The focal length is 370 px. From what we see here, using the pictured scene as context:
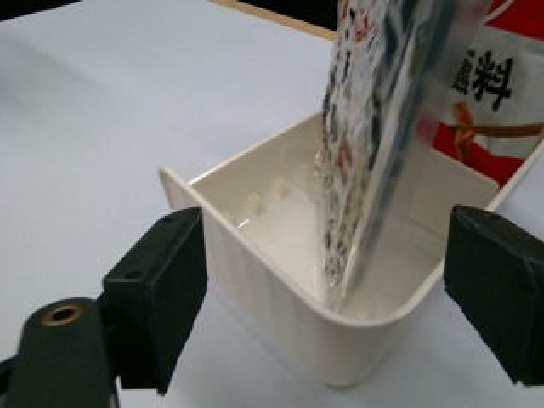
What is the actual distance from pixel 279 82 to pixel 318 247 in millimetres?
237

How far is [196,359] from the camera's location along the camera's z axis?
0.202 metres

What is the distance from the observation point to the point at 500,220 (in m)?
0.086

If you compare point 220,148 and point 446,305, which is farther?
point 220,148

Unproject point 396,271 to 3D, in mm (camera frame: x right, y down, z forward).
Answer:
(80, 43, 231)

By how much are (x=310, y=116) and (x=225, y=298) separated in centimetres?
13.9

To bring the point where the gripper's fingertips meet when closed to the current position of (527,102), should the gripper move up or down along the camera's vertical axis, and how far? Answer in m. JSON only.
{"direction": "up", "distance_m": 0.056}

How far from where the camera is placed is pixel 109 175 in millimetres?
310

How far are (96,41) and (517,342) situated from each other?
0.570 m

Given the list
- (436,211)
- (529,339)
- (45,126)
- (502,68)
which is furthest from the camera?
(45,126)

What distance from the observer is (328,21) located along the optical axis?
1581mm

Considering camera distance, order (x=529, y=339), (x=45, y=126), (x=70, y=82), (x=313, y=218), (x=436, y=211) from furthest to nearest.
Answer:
1. (x=70, y=82)
2. (x=45, y=126)
3. (x=313, y=218)
4. (x=436, y=211)
5. (x=529, y=339)

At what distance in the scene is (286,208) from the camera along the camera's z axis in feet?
0.890

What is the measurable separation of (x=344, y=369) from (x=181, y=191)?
0.123 meters

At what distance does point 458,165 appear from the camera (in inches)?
8.27

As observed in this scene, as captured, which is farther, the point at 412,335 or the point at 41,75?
the point at 41,75

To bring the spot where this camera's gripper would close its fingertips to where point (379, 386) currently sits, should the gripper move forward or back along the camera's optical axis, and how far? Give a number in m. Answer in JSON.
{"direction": "forward", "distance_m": 0.076}

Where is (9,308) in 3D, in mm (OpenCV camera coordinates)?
(-156, 62, 228)

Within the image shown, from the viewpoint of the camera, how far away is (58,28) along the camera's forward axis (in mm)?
537

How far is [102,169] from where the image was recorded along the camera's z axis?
0.317 meters

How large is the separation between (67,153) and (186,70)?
17.3 cm

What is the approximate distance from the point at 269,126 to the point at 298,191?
0.098m

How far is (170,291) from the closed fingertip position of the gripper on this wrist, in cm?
5.2

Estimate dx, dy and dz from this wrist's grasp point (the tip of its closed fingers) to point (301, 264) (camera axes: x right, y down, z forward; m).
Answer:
(0.004, 0.032, 0.126)

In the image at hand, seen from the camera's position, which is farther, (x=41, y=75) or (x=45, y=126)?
(x=41, y=75)

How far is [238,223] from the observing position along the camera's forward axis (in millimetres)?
259

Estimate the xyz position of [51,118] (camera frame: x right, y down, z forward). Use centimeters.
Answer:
(-21.5, -8.4, 37.3)
